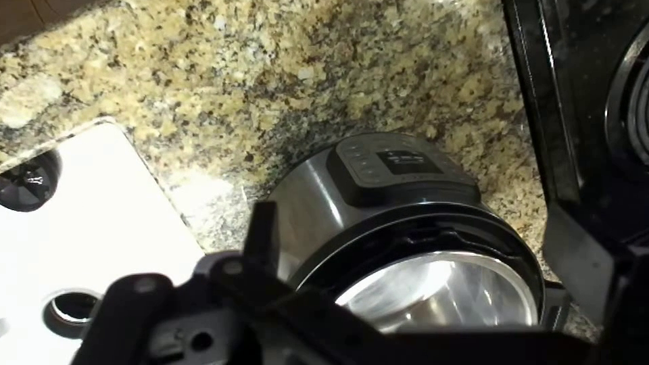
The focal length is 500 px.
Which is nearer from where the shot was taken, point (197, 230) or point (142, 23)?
point (142, 23)

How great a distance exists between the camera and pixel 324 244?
37.8cm

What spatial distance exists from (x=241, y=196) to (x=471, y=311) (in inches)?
10.18

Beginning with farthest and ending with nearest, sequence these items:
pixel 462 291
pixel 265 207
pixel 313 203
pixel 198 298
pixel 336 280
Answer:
pixel 462 291
pixel 313 203
pixel 336 280
pixel 265 207
pixel 198 298

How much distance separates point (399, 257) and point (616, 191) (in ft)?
1.154

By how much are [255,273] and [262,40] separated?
0.382m

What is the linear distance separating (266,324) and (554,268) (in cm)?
10.5

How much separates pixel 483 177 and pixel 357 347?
1.752 ft

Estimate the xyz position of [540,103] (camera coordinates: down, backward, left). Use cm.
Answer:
(-8.5, -52.7, -23.0)

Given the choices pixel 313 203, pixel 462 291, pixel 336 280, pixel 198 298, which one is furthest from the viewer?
pixel 462 291

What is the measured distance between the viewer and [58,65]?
17.02 inches

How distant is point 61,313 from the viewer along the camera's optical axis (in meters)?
0.579

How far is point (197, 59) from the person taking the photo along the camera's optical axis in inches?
17.94

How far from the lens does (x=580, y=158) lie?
533mm

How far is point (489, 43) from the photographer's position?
0.511 metres

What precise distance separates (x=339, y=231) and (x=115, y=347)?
29.2 cm

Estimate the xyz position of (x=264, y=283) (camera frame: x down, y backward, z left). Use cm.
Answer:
(2.2, -11.1, 1.3)

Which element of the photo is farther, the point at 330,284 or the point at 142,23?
the point at 142,23

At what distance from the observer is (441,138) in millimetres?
550

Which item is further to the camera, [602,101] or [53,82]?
[602,101]

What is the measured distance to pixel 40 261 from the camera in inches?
21.08

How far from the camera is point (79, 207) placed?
0.502 meters

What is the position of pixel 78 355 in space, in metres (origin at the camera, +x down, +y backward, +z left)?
(0.030, -0.088, 0.043)
